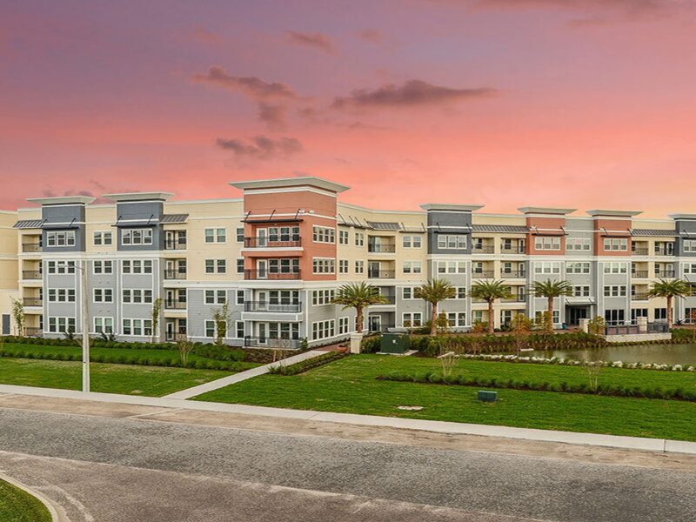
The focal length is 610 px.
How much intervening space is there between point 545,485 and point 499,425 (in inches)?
252

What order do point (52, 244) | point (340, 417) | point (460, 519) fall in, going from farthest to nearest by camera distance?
point (52, 244) > point (340, 417) > point (460, 519)

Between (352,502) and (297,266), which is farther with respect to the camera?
(297,266)

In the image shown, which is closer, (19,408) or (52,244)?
(19,408)

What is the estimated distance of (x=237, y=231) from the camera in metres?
52.2

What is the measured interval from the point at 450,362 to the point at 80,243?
124ft

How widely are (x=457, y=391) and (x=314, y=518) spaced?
648 inches

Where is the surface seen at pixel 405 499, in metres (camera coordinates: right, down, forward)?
(1.54, 6.35, 16.19)

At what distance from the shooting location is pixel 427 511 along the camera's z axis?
15.4 metres

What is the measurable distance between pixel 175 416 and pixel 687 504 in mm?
19226

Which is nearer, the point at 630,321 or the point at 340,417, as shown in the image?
the point at 340,417

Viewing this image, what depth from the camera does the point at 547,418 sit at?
24.3 meters

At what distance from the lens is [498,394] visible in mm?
29266

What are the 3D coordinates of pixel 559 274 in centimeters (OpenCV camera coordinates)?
(2290, 146, 6581)

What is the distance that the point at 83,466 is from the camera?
1936 centimetres

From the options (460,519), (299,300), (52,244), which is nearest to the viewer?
(460,519)

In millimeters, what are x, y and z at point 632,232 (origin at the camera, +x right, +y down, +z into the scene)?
(31789, -3164, 68125)

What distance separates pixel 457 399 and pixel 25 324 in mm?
48647

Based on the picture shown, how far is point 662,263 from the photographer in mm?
71500

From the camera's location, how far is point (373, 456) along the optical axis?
19938 millimetres

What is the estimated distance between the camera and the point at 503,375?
3522 centimetres

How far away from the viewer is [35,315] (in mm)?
60312

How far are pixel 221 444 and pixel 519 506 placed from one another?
10712 millimetres
